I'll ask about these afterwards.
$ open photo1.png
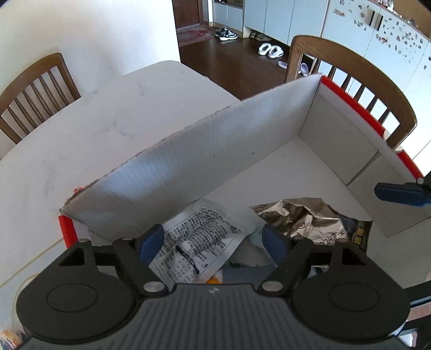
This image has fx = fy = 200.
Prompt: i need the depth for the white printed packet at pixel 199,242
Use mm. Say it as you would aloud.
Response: one hundred sixty-nine millimetres

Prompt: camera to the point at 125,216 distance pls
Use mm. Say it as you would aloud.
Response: one hundred sixty millimetres

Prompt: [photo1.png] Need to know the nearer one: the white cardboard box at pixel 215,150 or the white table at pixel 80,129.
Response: the white cardboard box

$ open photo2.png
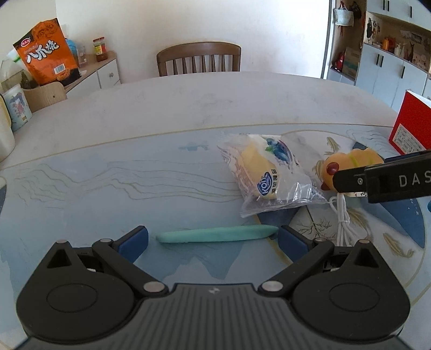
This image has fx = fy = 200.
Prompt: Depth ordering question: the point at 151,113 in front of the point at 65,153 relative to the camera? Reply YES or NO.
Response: NO

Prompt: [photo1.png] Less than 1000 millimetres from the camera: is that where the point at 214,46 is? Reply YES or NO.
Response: NO

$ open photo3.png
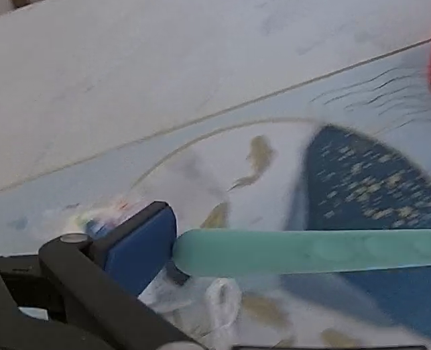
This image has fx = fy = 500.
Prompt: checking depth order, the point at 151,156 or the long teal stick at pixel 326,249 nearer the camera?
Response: the long teal stick at pixel 326,249

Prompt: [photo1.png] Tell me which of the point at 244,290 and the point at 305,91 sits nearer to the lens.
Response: the point at 244,290

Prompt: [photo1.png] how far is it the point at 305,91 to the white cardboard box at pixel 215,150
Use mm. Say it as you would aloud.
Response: one hundred nineteen millimetres

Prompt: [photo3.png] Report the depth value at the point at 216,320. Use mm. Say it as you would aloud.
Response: three hundred one millimetres

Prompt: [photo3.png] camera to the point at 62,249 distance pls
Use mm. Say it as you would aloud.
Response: one hundred four millimetres

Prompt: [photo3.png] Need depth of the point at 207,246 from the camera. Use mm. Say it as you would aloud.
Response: one hundred forty-nine millimetres

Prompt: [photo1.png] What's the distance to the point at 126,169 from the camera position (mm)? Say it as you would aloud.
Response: one hundred twenty-seven millimetres

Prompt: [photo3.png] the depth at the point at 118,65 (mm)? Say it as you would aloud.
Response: four hundred eighty-eight millimetres

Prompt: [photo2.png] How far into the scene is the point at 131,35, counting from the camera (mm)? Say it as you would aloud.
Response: eight hundred twenty-three millimetres

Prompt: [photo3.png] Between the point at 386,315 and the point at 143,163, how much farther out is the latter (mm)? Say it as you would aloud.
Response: one hundred seventeen millimetres

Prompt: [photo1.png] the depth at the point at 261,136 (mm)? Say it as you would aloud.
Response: two hundred five millimetres

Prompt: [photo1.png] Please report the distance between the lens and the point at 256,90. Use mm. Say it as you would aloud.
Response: one thousand four hundred ninety-one millimetres

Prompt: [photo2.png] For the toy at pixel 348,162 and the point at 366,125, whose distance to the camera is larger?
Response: the point at 366,125

